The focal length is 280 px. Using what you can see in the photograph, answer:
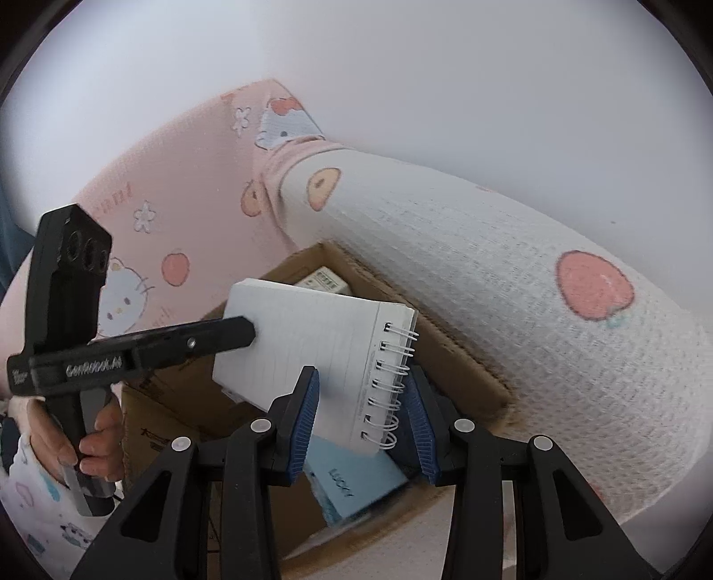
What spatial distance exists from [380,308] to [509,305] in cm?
7.3

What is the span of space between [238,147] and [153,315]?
383mm

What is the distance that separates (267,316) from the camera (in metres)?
0.142

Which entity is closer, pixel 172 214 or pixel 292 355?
pixel 292 355

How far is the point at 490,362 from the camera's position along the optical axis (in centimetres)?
15.0

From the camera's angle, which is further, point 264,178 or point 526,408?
point 264,178

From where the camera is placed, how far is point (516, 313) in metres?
0.129

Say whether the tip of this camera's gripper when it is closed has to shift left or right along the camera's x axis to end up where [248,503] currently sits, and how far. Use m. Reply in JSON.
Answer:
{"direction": "left", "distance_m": 0.024}

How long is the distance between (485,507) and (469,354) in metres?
0.130

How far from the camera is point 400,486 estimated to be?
6.39 inches

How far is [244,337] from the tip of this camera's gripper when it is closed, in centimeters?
6.7

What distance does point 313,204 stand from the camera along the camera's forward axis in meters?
0.298

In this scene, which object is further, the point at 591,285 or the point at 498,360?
the point at 498,360

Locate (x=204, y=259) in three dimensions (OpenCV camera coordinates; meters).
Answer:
(-0.300, -0.078, 0.486)

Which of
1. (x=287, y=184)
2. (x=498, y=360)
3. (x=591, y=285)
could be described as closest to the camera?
(x=591, y=285)

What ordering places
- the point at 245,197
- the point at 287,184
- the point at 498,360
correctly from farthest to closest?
the point at 245,197 > the point at 287,184 > the point at 498,360

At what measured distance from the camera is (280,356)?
13.8 centimetres

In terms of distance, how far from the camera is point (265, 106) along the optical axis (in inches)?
15.64

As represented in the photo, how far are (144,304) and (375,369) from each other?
1.863ft

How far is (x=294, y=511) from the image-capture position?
238 mm

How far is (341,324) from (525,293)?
0.099m

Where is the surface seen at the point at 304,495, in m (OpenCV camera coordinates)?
(-0.057, 0.223, 0.250)

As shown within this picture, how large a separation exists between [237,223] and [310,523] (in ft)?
1.657

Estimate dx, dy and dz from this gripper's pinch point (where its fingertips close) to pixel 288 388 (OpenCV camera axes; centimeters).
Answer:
(-3.6, 1.1, 0.7)

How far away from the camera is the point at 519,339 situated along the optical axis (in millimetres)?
129

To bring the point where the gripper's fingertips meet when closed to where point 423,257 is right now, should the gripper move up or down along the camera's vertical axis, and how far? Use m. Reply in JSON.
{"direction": "up", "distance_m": 0.064}

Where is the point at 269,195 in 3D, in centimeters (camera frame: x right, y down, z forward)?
(-14.7, -17.8, 43.6)
